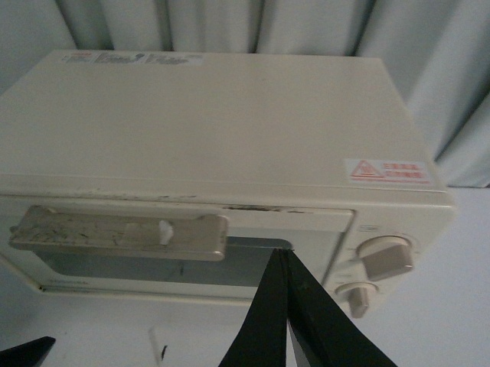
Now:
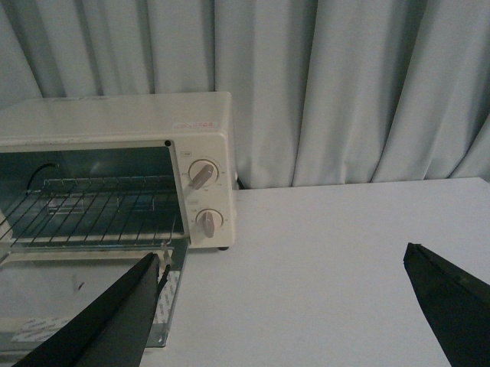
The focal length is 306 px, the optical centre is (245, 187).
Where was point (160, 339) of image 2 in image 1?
out of view
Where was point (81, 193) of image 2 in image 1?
hidden
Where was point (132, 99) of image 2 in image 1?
[227, 69]
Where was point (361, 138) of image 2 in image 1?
out of view
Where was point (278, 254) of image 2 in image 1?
[429, 321]
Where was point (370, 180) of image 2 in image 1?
out of view
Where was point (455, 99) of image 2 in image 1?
out of view
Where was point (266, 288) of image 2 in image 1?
out of view
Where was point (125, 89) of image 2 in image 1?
[212, 45]
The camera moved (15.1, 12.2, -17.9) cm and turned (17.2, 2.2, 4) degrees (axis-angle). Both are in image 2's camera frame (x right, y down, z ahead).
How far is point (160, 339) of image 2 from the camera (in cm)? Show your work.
In image 1: out of view, so can't triangulate
Depth by eye ≈ 33.8 cm
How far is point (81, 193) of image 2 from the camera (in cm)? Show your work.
In image 1: hidden, so can't triangulate
Depth by eye ≈ 52.7 cm
